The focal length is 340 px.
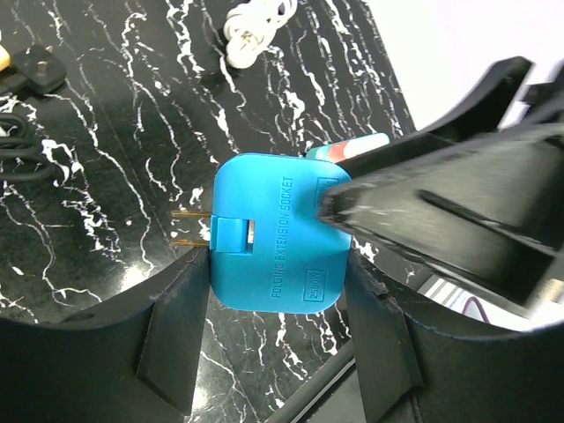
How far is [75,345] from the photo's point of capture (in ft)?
0.23

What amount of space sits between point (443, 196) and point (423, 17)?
632 millimetres

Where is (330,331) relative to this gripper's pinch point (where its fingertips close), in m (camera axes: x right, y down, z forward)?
(0.069, 0.148, 0.341)

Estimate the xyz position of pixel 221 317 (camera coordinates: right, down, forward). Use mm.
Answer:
(-73, 121, 404)

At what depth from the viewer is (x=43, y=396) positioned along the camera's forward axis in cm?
6.1

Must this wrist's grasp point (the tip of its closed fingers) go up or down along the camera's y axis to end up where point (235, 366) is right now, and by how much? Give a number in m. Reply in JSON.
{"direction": "down", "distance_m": 0.161}

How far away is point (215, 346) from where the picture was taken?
39.6cm

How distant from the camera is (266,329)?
43.5 centimetres

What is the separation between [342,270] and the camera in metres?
0.14

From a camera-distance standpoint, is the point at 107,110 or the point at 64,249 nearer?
the point at 64,249

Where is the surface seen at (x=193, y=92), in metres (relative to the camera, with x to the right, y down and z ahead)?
(-0.109, -0.148, 0.416)

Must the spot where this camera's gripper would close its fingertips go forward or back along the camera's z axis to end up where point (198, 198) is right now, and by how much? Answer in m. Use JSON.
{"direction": "forward", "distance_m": 0.256}

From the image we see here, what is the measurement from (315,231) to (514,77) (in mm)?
124

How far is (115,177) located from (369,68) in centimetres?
46.5

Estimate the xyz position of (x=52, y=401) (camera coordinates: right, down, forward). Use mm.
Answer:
(-42, 34, 62)

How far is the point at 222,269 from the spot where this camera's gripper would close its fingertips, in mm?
25

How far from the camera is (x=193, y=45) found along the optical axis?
0.42 m

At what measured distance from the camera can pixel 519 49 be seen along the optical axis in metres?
0.53

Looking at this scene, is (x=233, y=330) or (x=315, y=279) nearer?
(x=315, y=279)

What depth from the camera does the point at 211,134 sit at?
0.42m

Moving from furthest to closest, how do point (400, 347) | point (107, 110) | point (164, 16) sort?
point (164, 16) > point (107, 110) > point (400, 347)

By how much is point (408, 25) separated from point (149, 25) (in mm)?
476

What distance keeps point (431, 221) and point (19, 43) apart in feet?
1.31

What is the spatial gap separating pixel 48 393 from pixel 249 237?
0.09m

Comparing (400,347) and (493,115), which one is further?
(493,115)

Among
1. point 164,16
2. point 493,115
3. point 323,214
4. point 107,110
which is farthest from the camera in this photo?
point 164,16

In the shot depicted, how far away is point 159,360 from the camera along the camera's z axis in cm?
9.4
